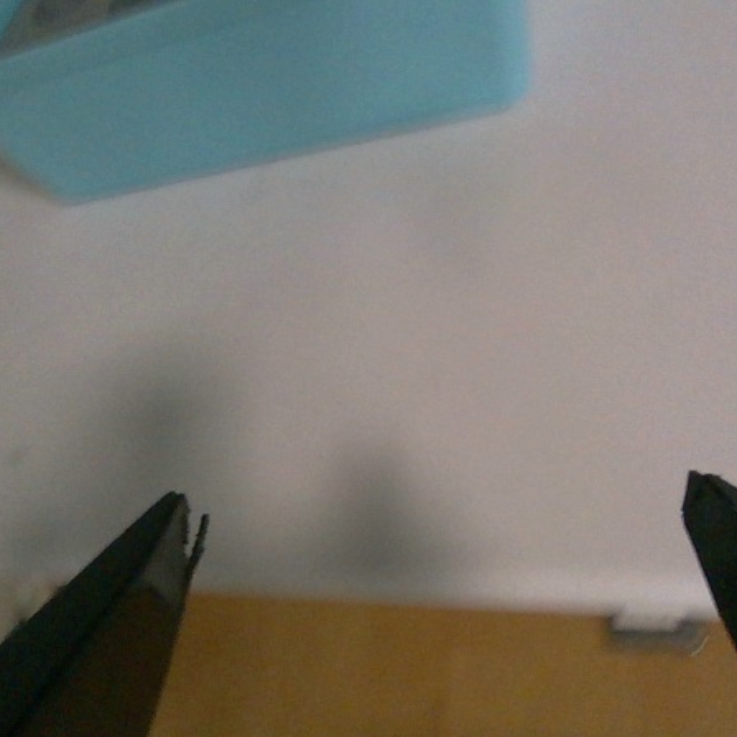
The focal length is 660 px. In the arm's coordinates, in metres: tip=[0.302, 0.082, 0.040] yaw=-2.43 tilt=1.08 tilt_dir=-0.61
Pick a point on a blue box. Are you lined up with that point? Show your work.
Blue box: pixel (346, 45)
Spot straight below the gripper: (552, 608)
Gap right in the picture ≈ -0.050 m
Gap up in the picture ≈ 0.227 m
Picture right, in the arm's axes = (cos(yaw), sin(yaw)) = (cos(-2.43), sin(-2.43)) = (-0.757, -0.653)
Picture up, in the arm's axes = (-sin(yaw), cos(yaw)) = (0.653, -0.757)
Move = gap right × picture right + gap up × picture up = -0.050 × (-0.757, -0.653) + 0.227 × (0.653, -0.757) = (0.186, -0.139) m
Target = tip + move = (0.302, 0.082) + (0.186, -0.139) = (0.488, -0.057) m
Distance to move = √(0.186² + (-0.139)²) = 0.232 m
Lined up (within 0.02 m)? 0.232 ≥ 0.02, so no
